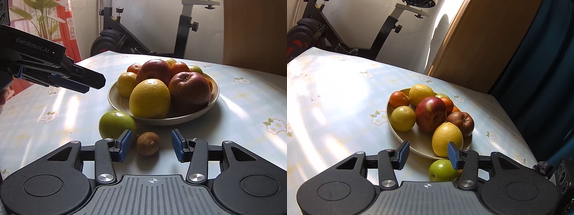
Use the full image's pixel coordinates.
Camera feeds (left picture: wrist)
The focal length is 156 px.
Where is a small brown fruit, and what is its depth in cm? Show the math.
Pixel: (148, 146)
Edge pixels: (136, 143), (160, 143)
Size in the image = 160 - 136 = 24 px
Real size ≈ 2.7 cm
Depth = focal length * real size / size in the image = 156 * 2.7 / 24 = 17.6 cm
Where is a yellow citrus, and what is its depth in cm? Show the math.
Pixel: (149, 98)
Edge pixels: (130, 97), (170, 99)
Size in the image = sqrt((170 - 130)^2 + (99 - 97)^2) = 40 px
Real size ≈ 5.4 cm
Depth = focal length * real size / size in the image = 156 * 5.4 / 40 = 21.1 cm
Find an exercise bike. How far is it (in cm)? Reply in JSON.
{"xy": [182, 20], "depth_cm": 75.9}
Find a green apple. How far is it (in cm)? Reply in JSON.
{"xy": [117, 124], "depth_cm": 17.5}
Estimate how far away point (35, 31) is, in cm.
62.0
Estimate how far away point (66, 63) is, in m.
0.13
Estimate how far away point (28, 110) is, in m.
0.29
